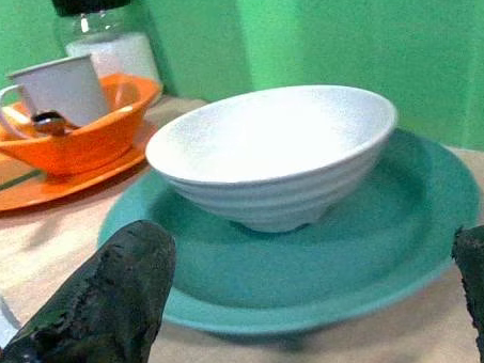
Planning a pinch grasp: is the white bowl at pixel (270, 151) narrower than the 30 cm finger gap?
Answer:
yes
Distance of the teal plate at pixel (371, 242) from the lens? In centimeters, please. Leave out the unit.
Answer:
23.8
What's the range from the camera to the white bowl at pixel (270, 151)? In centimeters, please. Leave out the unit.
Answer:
32.5
